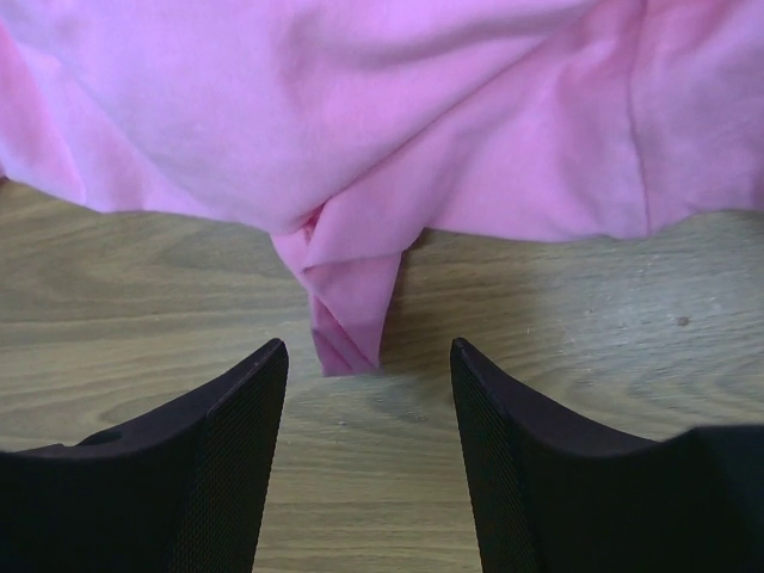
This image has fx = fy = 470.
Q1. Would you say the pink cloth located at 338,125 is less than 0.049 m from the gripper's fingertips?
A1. no

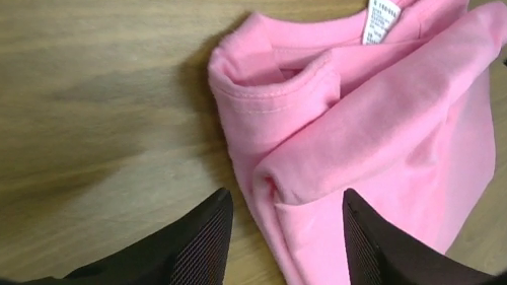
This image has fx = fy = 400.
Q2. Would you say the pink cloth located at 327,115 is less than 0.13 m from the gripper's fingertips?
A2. yes

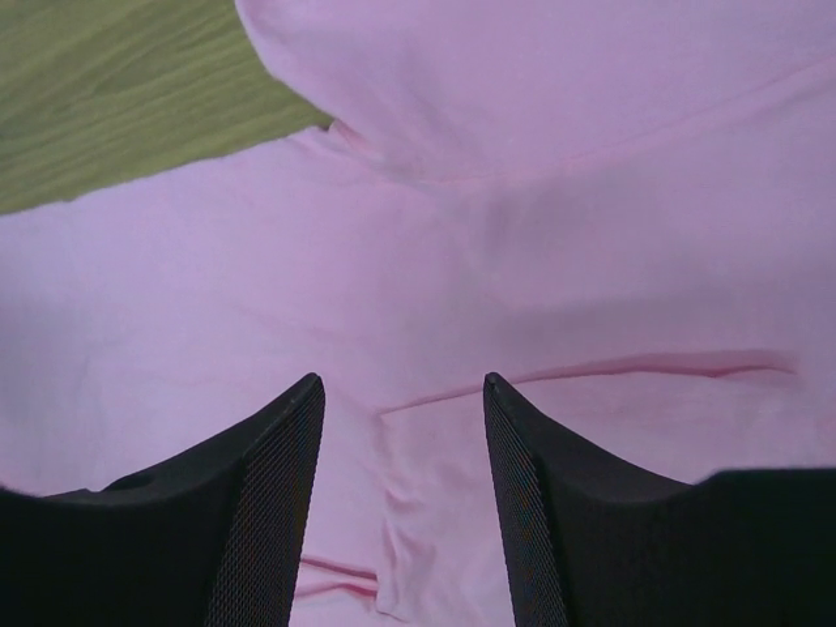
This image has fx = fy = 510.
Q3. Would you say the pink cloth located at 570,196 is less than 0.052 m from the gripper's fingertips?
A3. no

